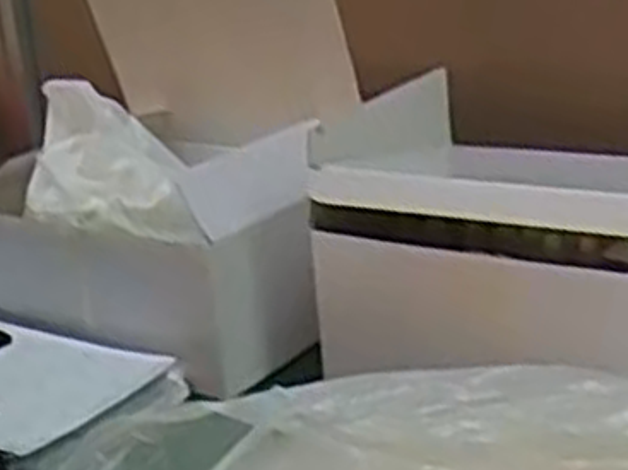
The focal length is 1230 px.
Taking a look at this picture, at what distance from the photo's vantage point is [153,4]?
3.140 feet

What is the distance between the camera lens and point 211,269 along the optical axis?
30.35 inches

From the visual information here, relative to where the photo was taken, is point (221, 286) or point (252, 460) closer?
point (252, 460)

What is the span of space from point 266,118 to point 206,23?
88mm

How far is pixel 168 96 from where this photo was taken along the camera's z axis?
3.292 ft

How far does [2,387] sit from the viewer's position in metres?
0.760

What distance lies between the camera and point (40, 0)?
3.921 ft

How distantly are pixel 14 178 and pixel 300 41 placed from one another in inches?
9.00

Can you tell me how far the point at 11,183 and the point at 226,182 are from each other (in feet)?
0.572

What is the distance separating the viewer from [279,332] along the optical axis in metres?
0.818

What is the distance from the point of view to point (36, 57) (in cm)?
120.6

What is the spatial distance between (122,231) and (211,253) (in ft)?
0.230

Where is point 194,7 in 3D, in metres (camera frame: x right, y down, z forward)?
(-0.092, -0.175, 0.945)

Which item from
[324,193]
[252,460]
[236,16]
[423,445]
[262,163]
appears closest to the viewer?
[423,445]

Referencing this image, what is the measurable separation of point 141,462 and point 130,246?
1.228 ft

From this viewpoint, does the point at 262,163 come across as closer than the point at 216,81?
Yes

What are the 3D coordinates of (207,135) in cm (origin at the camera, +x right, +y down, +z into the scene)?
(-8.8, -8.2, 101.3)

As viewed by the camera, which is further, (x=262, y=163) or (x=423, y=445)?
(x=262, y=163)

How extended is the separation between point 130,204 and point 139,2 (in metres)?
0.199

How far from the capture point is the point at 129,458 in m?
0.432

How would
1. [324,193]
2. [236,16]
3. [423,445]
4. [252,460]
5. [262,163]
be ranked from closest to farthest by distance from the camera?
[423,445]
[252,460]
[324,193]
[262,163]
[236,16]

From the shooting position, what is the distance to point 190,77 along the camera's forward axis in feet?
3.264

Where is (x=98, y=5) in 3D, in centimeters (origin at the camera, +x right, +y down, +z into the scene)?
(-17.2, -18.3, 97.8)
